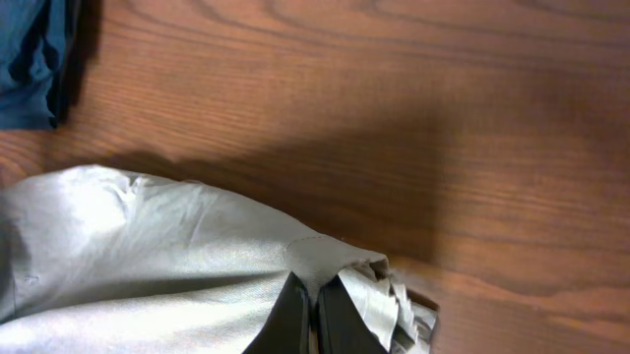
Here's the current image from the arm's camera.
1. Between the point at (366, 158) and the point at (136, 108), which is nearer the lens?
point at (366, 158)
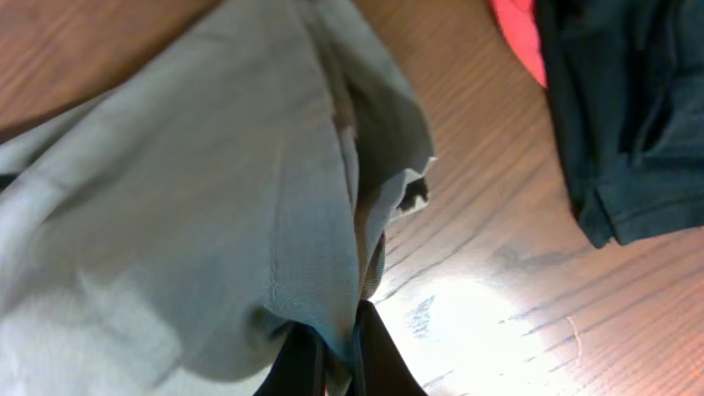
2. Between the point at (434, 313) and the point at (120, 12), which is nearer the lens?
point at (120, 12)
